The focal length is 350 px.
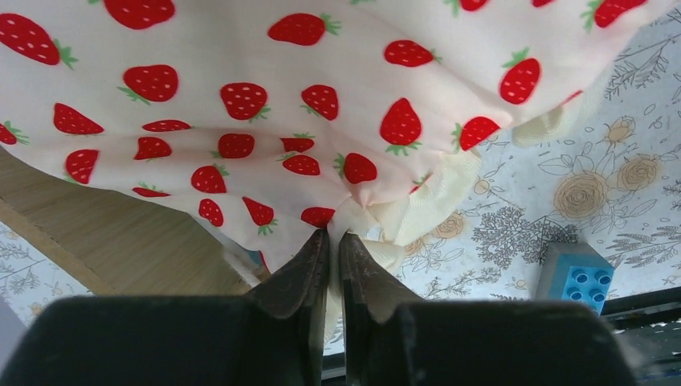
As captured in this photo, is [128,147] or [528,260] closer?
[128,147]

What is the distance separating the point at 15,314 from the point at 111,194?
13.80 inches

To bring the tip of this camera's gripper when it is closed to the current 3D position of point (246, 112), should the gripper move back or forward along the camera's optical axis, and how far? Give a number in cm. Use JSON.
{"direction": "back", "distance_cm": 2.7}

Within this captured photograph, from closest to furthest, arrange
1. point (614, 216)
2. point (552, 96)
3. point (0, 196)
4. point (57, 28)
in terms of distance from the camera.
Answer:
1. point (57, 28)
2. point (552, 96)
3. point (0, 196)
4. point (614, 216)

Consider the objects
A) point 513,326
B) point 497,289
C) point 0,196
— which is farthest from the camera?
point 497,289

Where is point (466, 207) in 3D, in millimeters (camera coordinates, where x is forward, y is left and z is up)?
(290, -105, -9)

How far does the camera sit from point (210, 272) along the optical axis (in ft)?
0.73

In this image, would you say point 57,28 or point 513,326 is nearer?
point 513,326

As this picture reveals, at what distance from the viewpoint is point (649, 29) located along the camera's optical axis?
228 mm

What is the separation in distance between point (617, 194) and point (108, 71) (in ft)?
1.10

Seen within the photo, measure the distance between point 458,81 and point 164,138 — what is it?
0.11 meters

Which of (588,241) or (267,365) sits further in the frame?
(588,241)

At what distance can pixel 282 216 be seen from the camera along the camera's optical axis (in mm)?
140

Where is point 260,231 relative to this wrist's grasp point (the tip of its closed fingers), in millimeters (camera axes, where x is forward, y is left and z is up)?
(0, 33, 4)

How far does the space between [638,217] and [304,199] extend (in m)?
0.29

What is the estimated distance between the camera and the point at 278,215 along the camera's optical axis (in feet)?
0.46

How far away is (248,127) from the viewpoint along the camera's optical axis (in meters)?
0.13

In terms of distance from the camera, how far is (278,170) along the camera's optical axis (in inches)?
5.25

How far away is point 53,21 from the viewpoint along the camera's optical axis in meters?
0.09

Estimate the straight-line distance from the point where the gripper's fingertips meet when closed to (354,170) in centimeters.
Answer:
3.3

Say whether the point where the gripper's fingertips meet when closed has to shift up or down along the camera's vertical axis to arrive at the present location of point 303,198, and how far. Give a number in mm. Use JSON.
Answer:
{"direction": "up", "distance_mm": 18}

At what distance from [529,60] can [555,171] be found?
0.641 ft

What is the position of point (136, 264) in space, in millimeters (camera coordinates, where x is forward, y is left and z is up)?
(189, 114, -38)

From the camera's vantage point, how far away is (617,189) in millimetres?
269

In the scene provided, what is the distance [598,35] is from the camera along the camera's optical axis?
0.375 ft

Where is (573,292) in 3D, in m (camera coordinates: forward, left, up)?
(0.260, -0.176, -0.073)

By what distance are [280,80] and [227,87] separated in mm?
18
